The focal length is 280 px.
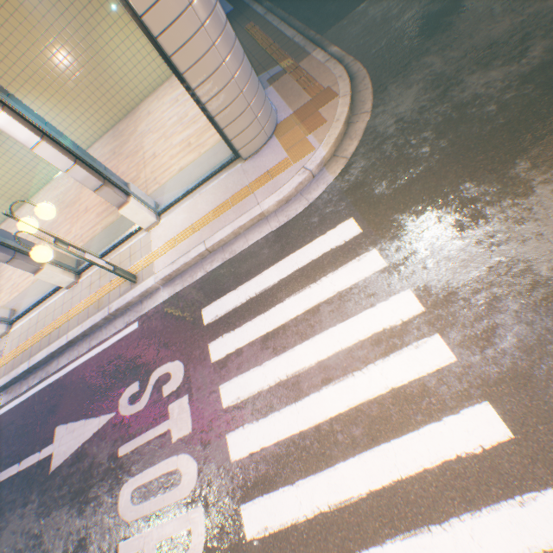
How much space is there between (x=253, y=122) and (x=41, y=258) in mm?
4540

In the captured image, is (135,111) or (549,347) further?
(135,111)

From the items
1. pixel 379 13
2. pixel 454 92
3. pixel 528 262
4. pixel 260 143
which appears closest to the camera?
pixel 528 262

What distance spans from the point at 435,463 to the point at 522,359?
1414mm

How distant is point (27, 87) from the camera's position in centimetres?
963

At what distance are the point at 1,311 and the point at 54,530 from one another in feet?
20.8

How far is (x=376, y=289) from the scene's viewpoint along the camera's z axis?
153 inches

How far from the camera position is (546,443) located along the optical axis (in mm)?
2561

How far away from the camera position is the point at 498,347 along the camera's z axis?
3.01 m

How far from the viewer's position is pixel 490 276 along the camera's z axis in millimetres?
3320

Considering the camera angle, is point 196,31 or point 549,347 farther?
point 196,31

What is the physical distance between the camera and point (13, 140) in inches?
419

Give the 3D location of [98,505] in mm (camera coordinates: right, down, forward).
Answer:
(-2867, 3704, 4465)

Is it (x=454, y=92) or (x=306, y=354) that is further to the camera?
(x=454, y=92)

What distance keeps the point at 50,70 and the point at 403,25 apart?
36.7ft

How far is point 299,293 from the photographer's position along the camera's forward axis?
4414 mm

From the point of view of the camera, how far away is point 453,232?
372cm

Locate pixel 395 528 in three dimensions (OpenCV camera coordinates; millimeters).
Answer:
(1196, 2535, 2783)

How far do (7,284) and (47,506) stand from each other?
8.01 metres

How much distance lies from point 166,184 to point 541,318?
25.9 ft

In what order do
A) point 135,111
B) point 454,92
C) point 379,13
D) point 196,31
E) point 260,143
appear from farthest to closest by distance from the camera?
point 135,111 > point 379,13 > point 260,143 > point 454,92 > point 196,31

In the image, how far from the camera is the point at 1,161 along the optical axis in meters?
11.0

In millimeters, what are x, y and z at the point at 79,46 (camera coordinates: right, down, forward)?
(-6611, -7710, 9258)
